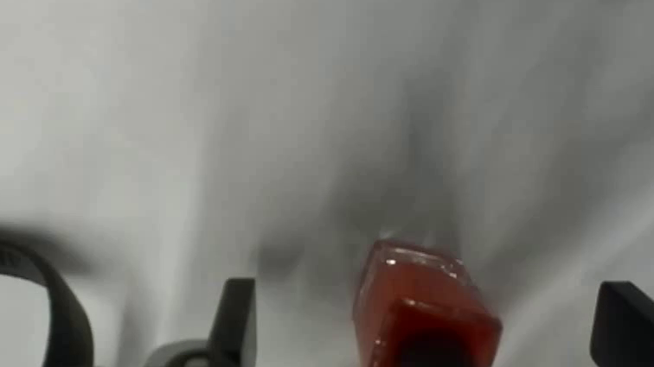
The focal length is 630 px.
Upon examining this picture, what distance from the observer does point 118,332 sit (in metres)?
0.19

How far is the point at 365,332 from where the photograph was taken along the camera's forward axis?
158 millimetres

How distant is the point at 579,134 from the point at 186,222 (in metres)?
0.11

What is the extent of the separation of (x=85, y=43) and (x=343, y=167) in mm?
77

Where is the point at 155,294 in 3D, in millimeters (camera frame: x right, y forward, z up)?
(-51, 185, -33)

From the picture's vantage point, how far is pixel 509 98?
17.4 centimetres

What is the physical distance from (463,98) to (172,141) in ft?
0.26

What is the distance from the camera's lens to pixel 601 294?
15.8cm

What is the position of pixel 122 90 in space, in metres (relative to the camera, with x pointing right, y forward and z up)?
(-0.055, 0.172, 0.025)

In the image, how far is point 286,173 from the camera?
0.18 meters

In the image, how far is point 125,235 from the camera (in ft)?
0.59

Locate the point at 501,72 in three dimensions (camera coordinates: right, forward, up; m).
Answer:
(0.046, 0.172, 0.029)

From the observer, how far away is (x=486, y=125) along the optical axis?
0.574 ft

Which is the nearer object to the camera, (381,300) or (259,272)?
(381,300)

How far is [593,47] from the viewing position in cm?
17.1

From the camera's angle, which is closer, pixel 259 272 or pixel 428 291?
pixel 428 291

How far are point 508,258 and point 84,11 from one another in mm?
135

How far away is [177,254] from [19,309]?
0.169 ft

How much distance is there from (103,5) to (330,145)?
0.07m

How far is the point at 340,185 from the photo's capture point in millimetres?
178
